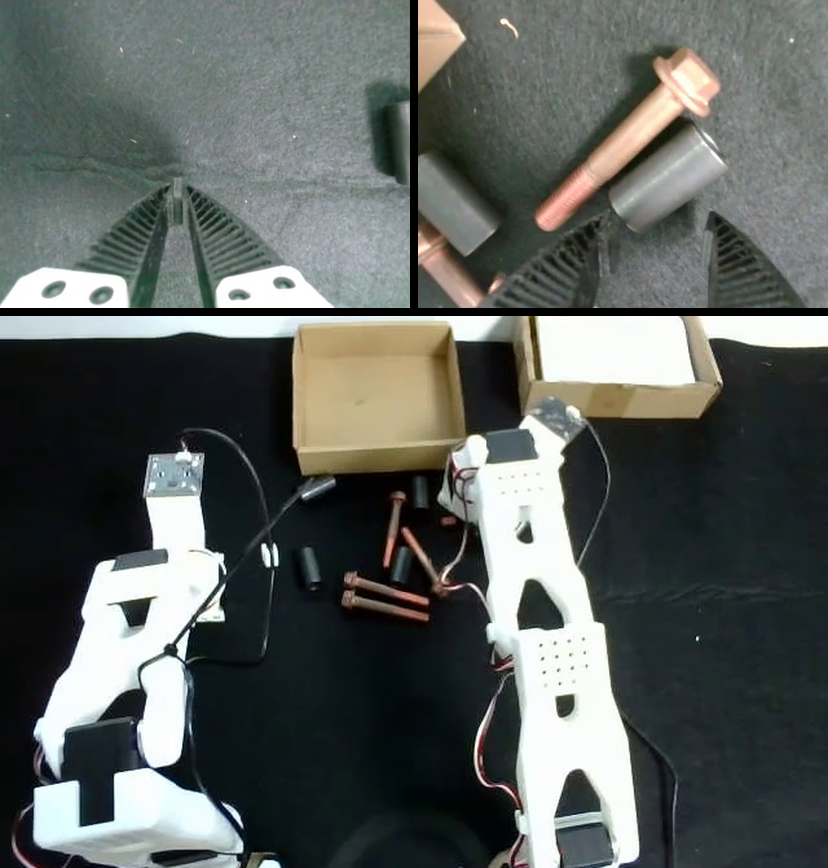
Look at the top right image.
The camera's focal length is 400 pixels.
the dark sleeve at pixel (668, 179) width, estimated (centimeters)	1.9
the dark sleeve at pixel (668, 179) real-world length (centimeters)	3.9
